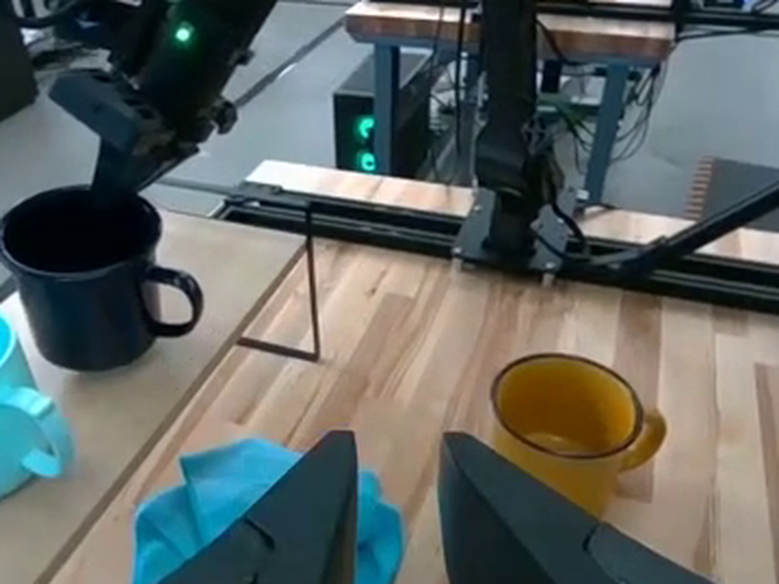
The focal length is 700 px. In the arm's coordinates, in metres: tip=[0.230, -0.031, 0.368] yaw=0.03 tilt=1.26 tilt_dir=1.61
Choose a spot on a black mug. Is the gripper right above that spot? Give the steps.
Black mug: pixel (76, 249)
Spot straight below the gripper: below the picture
Offset right in the picture ≈ -0.198 m
Offset up in the picture ≈ 0.340 m
Picture right, in the arm's axes = (cos(yaw), sin(yaw)) = (cos(0.03), sin(0.03)) = (1.000, 0.030)
Picture up, in the arm's axes = (-sin(yaw), cos(yaw)) = (-0.030, 1.000)
Move = offset right · picture right + offset up · picture up = -0.198 · (1.000, 0.030) + 0.340 · (-0.030, 1.000) = (-0.208, 0.334) m
New position = tip + move = (0.230, -0.031) + (-0.208, 0.334) = (0.022, 0.303) m
Distance to move = √((-0.208)² + 0.334²) = 0.393 m
Lined up (within 0.02 m)? 0.393 ≥ 0.02, so no
